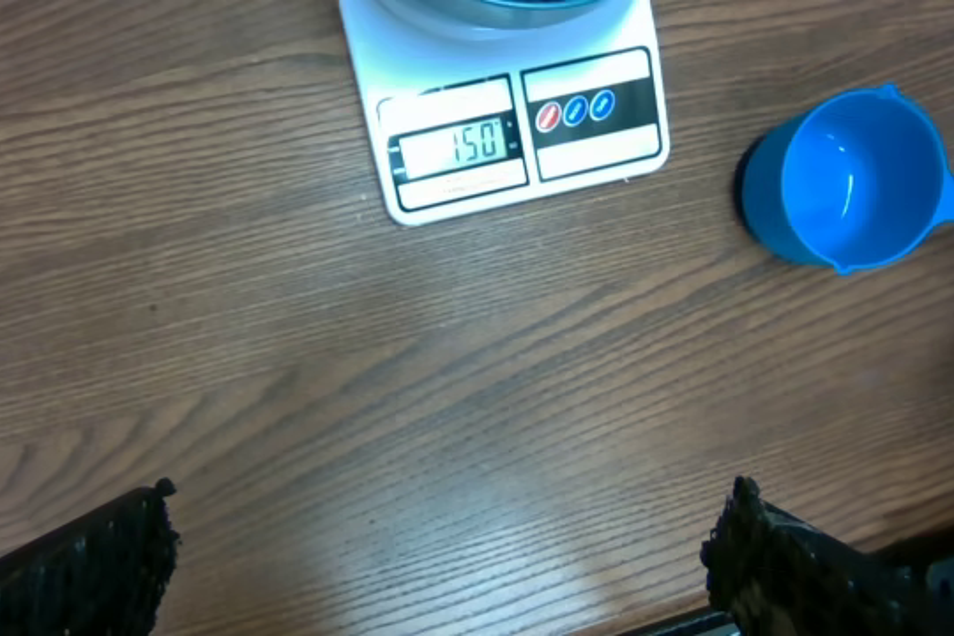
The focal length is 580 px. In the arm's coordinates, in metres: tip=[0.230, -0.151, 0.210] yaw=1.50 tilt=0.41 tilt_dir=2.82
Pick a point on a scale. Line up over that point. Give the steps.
Scale: at (516, 115)
Where the gripper would land: (407, 355)
Gap right in the image ≈ 0.053 m
Gap up in the image ≈ 0.125 m
Image right, in the arm's axes = (cos(yaw), sin(yaw)) = (cos(1.50), sin(1.50)) = (0.071, 0.997)
Image up, in the arm's axes = (-sin(yaw), cos(yaw)) = (-0.997, 0.071)
Move = gap right × image right + gap up × image up = 0.053 × (0.071, 0.997) + 0.125 × (-0.997, 0.071) = (-0.121, 0.062) m
New position = tip + move = (0.230, -0.151) + (-0.121, 0.062) = (0.109, -0.089) m
Distance to move = √((-0.121)² + 0.062²) = 0.136 m
Lined up before moving (within 0.02 m)? 0.136 ≥ 0.02, so no
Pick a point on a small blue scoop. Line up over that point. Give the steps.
Small blue scoop: at (850, 186)
Where the gripper would land: (407, 355)
Gap right in the image ≈ 0.253 m
Gap up in the image ≈ 0.099 m
Image right, in the arm's axes = (cos(yaw), sin(yaw)) = (cos(1.50), sin(1.50)) = (0.071, 0.997)
Image up, in the arm's axes = (-sin(yaw), cos(yaw)) = (-0.997, 0.071)
Move = gap right × image right + gap up × image up = 0.253 × (0.071, 0.997) + 0.099 × (-0.997, 0.071) = (-0.081, 0.259) m
New position = tip + move = (0.230, -0.151) + (-0.081, 0.259) = (0.149, 0.108) m
Distance to move = √((-0.081)² + 0.259²) = 0.271 m
Lined up before moving (within 0.02 m)? 0.271 ≥ 0.02, so no
